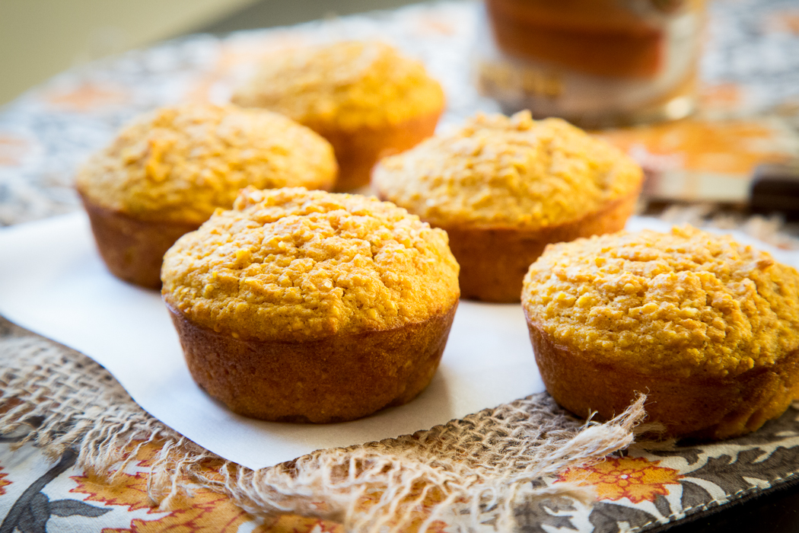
the cornbread muffin at (x=310, y=305) width across: 0.070 m.
